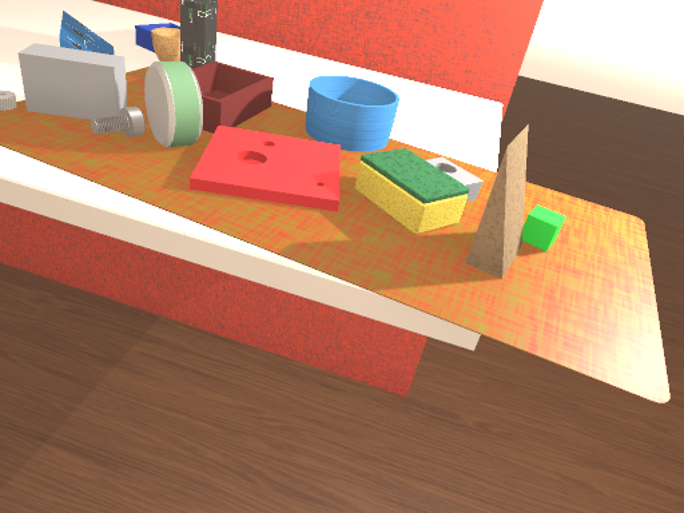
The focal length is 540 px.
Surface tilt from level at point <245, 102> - 90 deg
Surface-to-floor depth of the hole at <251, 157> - 1.0 centimeters
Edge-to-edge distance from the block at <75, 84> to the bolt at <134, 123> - 2.0 centimeters
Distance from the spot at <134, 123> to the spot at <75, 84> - 8.3 centimeters
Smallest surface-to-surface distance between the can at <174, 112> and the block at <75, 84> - 3.3 centimeters
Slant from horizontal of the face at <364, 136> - 86 deg
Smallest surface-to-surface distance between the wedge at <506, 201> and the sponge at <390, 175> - 2.9 centimeters
